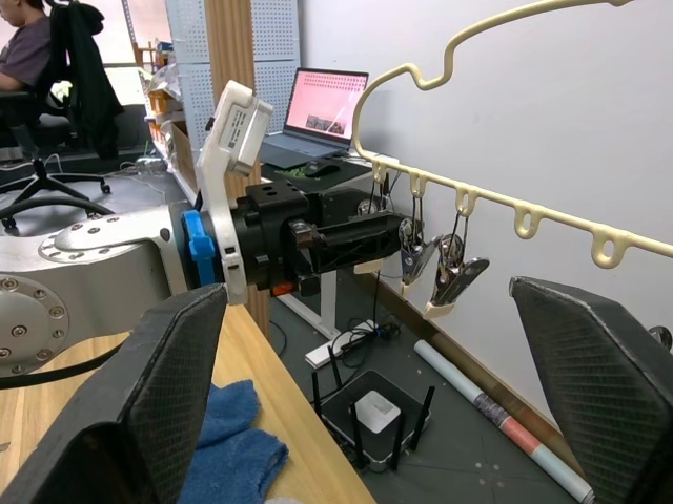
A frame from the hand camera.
- What distance separates the surface at x=267, y=110 from the camera?
- about 21.2 centimetres
- how far the surface at x=64, y=333 from the surface at x=230, y=134
- about 12.2 centimetres
- Tell me how far it is between the surface at x=267, y=110 and the surface at x=653, y=343.
- about 19.1 centimetres
- Distance, the surface at x=633, y=339 to the surface at x=194, y=423?
- about 8.1 centimetres
- Compute the depth of the surface at x=62, y=274 in camera coordinates.
- about 17.8 centimetres
- In this photo, does the surface at x=230, y=134 lie less than 10 centimetres from the point the shot was taken from? Answer yes or no.
- no
- Which object has the greater depth, the surface at x=64, y=333 or the surface at x=653, y=343?
- the surface at x=64, y=333
- What's the distance to the surface at x=194, y=423 from the camera position?
- about 8.0 centimetres
